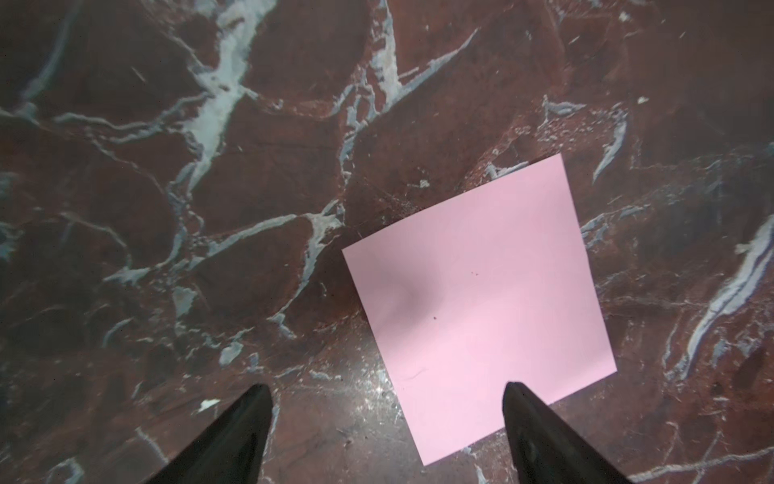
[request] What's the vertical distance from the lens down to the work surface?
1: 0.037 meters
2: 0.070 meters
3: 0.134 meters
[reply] 3
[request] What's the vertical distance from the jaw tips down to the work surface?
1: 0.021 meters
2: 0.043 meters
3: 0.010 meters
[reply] 2
